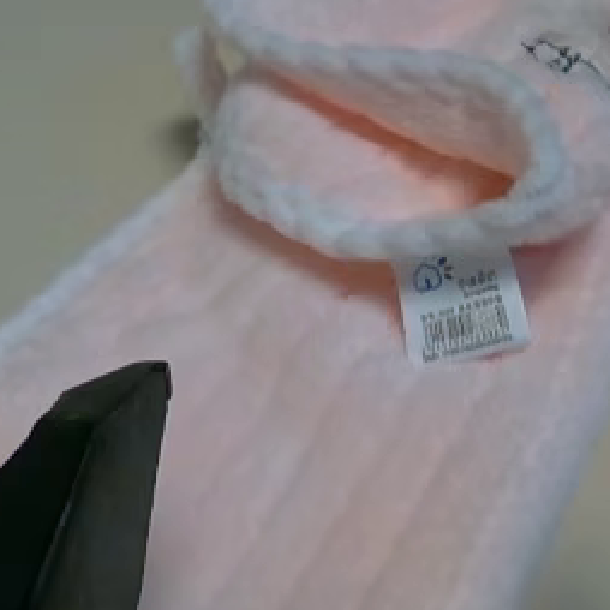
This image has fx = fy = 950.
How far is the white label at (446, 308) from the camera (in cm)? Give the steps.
Real size ≈ 2.7 cm
Edge pixels: (401, 315), (520, 297)
Size in pixels = sqrt((520 - 401)^2 + (315 - 297)^2) = 120 px
Depth = focal length * real size / size in pixels = 950 * 2.7 / 120 = 21.4 cm
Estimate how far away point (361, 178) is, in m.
0.219
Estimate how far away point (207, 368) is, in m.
0.218
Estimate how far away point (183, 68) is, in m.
0.256
